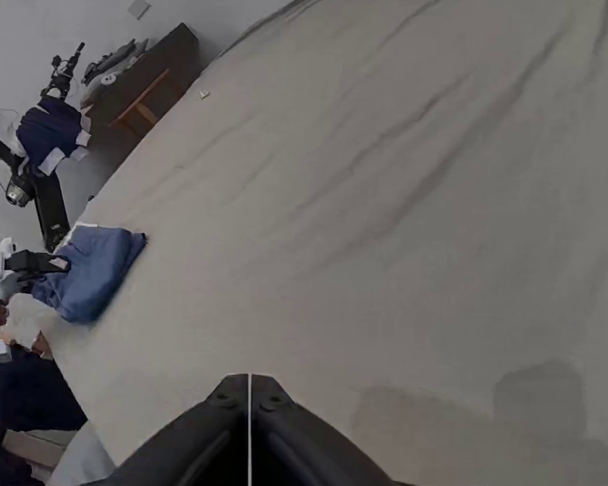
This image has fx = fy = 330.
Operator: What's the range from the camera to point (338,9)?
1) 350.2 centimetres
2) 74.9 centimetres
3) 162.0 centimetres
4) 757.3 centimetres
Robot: 2
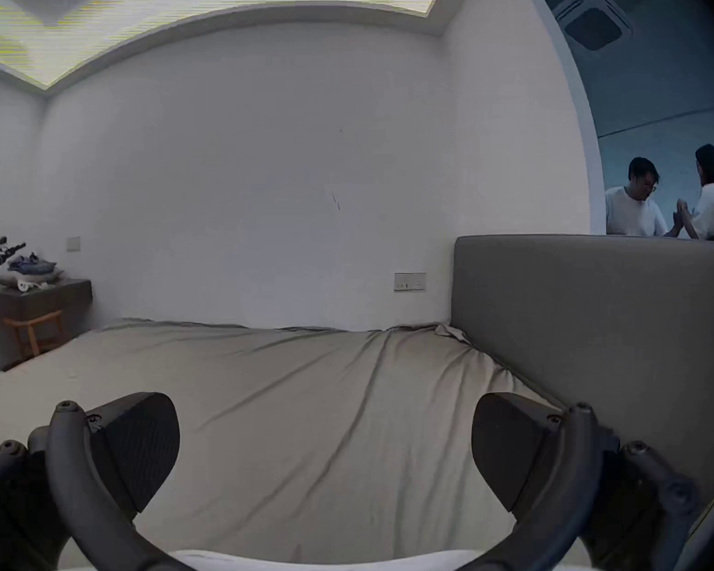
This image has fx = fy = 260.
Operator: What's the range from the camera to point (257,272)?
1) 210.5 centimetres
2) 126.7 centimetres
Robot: 2
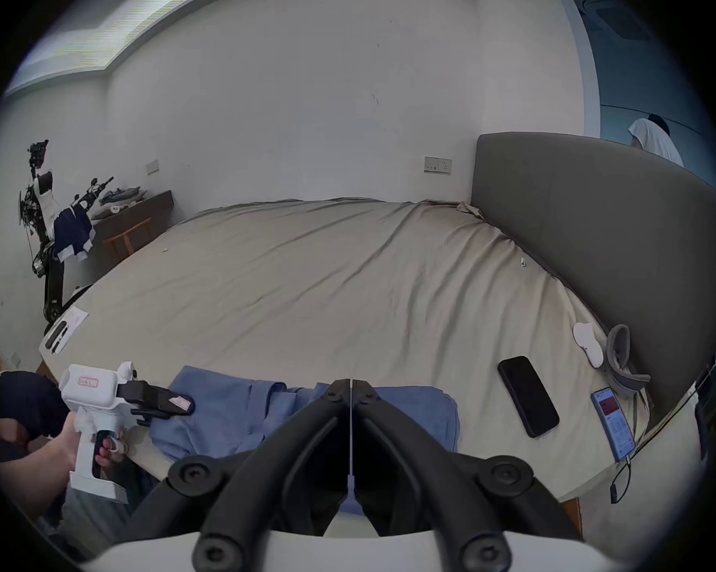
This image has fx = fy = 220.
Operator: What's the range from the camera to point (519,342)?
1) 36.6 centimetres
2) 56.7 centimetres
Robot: 1
